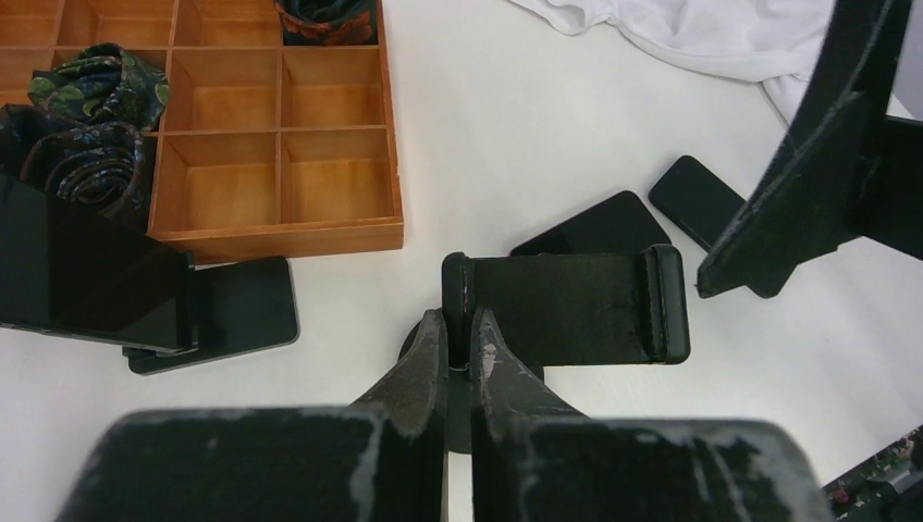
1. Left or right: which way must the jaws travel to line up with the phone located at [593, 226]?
Right.
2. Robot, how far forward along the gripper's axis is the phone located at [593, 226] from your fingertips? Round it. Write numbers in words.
Twenty-one centimetres.
